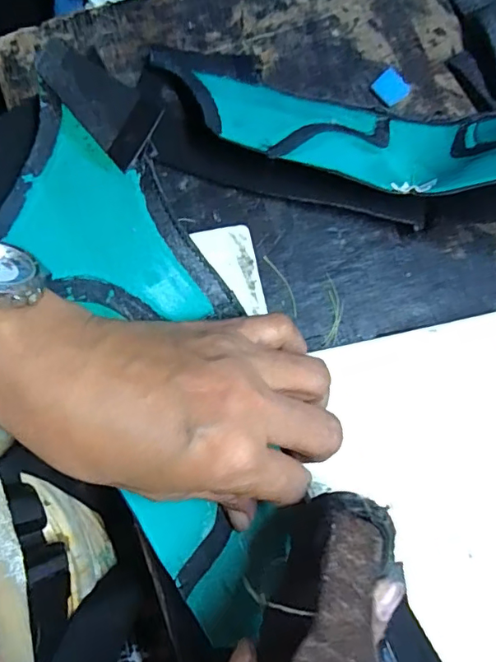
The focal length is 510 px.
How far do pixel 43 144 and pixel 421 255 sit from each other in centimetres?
21.7

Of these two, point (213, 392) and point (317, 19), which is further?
point (317, 19)

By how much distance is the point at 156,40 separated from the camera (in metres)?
0.33

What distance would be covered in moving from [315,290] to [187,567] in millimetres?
163

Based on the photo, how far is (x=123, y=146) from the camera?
0.23 metres

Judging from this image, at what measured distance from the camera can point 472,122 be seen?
0.30 metres

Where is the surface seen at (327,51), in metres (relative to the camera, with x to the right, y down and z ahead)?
(0.053, -0.187, 0.338)

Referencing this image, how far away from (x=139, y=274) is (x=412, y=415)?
0.16 m

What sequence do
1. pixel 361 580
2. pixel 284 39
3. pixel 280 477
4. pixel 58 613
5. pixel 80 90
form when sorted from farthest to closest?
pixel 284 39 > pixel 58 613 > pixel 80 90 > pixel 280 477 > pixel 361 580

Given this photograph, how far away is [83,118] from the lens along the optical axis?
0.769 ft

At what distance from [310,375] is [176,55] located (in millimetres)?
233

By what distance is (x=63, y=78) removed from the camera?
0.770 ft

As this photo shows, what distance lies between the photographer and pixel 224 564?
24.1 cm

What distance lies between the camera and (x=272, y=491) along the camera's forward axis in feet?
0.63

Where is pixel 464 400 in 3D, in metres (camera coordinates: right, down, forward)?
(0.114, 0.036, 0.270)

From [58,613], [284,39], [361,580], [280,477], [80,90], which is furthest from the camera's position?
[284,39]

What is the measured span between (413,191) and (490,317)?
0.08 meters

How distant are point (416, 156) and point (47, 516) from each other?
0.30 meters

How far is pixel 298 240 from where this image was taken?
0.31 meters

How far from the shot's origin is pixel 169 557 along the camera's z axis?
9.40 inches

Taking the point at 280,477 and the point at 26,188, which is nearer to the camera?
the point at 280,477

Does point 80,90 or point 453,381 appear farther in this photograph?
point 453,381

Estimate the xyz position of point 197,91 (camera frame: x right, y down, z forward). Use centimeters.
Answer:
(-2.9, -13.9, 29.6)
